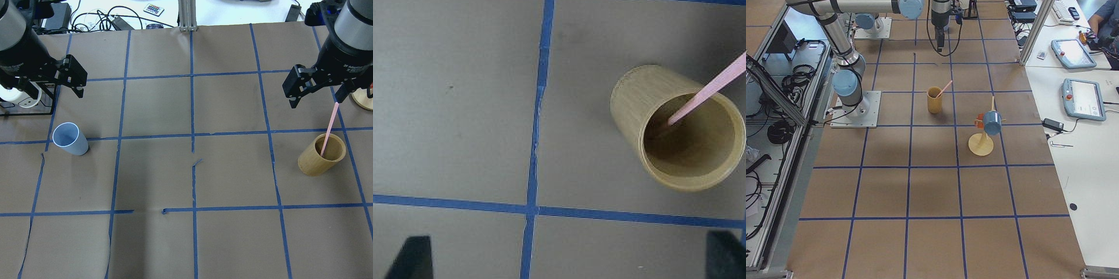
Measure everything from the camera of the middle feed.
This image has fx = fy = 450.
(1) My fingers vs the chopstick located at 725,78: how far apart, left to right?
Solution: right: 113 mm
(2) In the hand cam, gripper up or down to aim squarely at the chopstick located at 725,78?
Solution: up
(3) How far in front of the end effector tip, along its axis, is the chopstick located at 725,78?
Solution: 139 mm
